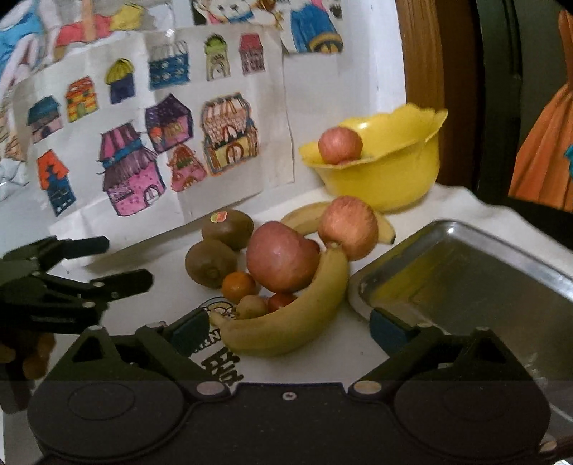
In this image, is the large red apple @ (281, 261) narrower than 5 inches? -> yep
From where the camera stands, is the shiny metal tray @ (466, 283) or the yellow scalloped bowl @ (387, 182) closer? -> the shiny metal tray
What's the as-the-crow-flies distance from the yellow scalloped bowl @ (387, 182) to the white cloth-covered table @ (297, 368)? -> about 22.0 centimeters
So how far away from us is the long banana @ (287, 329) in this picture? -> about 19.5 centimeters
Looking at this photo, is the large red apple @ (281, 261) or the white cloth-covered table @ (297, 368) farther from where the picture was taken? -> the large red apple
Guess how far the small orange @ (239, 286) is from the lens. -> about 25.0 centimeters
